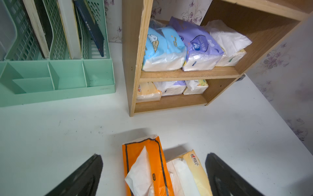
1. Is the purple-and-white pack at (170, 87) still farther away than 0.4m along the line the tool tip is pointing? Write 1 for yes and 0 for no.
0
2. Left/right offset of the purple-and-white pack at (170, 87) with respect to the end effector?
Right: 5.5cm
